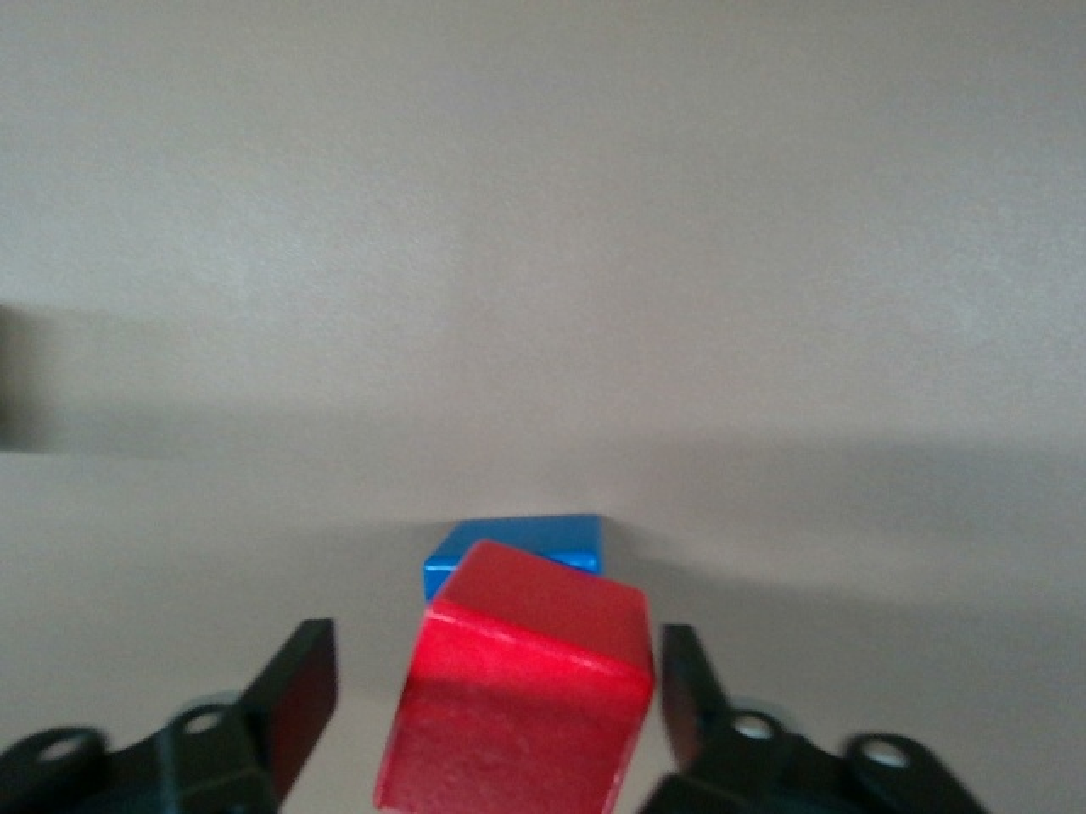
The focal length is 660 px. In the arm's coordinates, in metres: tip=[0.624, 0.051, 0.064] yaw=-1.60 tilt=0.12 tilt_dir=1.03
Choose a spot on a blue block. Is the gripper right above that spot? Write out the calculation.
Blue block: at (564, 538)
Spot straight below the gripper: (504, 648)
Offset right in the image ~ 0.012 m
Offset up in the image ~ 0.017 m
Image right, in the arm's axes = (cos(yaw), sin(yaw)) = (cos(-1.60), sin(-1.60)) = (-0.029, -1.000)
Image up, in the arm's axes = (-sin(yaw), cos(yaw)) = (1.000, -0.029)
Move = offset right * image right + offset up * image up = 0.012 * (-0.029, -1.000) + 0.017 * (1.000, -0.029) = (0.017, -0.012) m
Target = tip + move = (0.624, 0.051) + (0.017, -0.012) = (0.641, 0.039) m
Distance to move = sqrt(0.017**2 + (-0.012)**2) = 0.021 m
Lined up (within 0.02 m)? 0.021 >= 0.02, so no
